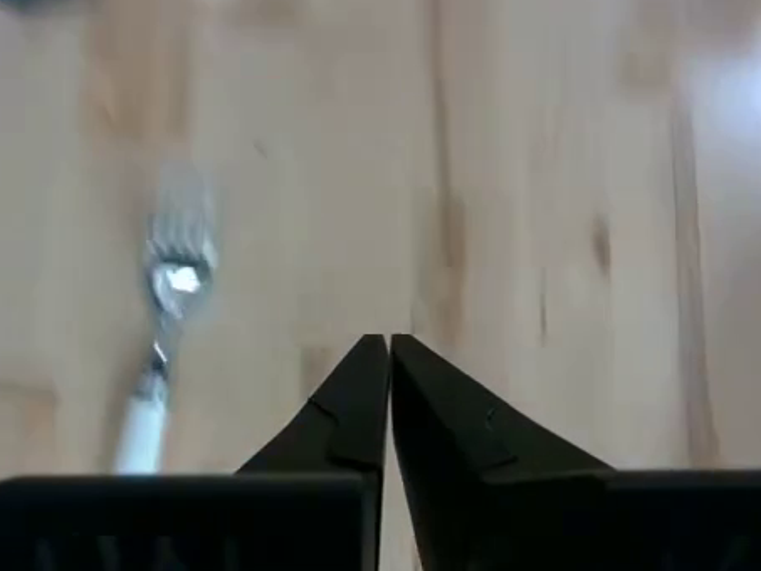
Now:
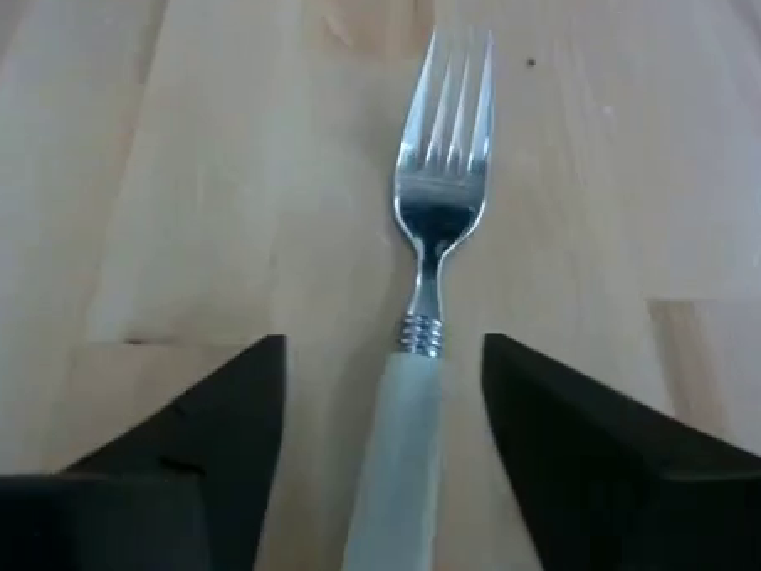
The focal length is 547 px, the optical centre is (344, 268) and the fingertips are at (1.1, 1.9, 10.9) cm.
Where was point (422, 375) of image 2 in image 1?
[148, 416]
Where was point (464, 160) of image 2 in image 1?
[193, 253]
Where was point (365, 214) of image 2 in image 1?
[123, 278]
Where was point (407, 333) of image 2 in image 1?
[142, 384]
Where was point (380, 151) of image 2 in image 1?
[136, 228]
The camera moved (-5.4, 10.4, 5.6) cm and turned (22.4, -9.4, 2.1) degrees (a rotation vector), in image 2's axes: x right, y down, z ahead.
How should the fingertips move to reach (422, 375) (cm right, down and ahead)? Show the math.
In image 1: (148, 416)
Lens distortion: small
Corrected for the turn = (148, 416) rotated by (-22.4, 9.4, -2.1) degrees = (226, 680)
Shift in y = 680 - 375 = 305 px
Pixels from centre = 680 - 268 = 412 px
Depth = (focal length * move down - pixels from centre * move ahead) / shift = (547 * 10.4 - 412 * 5.6) / 305 = (5688.8 - 2307.2) / 305 = 3381.6 / 305 = 11.1 cm
Right of the camera = (x - centre x) * depth / focal length = (422 - 344) * 11.1 / 547 = 1.6 cm
Down from the camera = (y - centre y) * depth / focal length = (375 - 268) * 11.1 / 547 = 2.2 cm
From the fingertips = (right, down, depth) - fingertips = (1.6, 2.2, 11.1) - (1.1, 1.9, 10.9) = (0.5, 0.3, 0.2) cm
Would the fingertips close on that exact spot? yes
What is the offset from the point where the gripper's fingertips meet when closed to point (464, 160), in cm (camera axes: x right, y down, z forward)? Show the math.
In image 1: (193, 253)
Lens distortion: small
Corrected for the turn = (193, 253) rotated by (-22.4, 9.4, -2.1) degrees = (284, 478)
Shift in y = 478 - 160 = 318 px
Pixels from centre = 478 - 268 = 210 px
Depth = (focal length * move down - pixels from centre * move ahead) / shift = (547 * 10.4 - 210 * 5.6) / 318 = (5688.8 - 1176) / 318 = 4512.8 / 318 = 14.2 cm
Right of the camera = (x - centre x) * depth / focal length = (464 - 344) * 14.2 / 547 = 3.1 cm
Down from the camera = (y - centre y) * depth / focal length = (160 - 268) * 14.2 / 547 = -2.8 cm
From the fingertips = (right, down, depth) - fingertips = (3.1, -2.8, 14.2) - (1.1, 1.9, 10.9) = (2.0, -4.7, 3.3) cm
Would the fingertips close on that exact spot? no
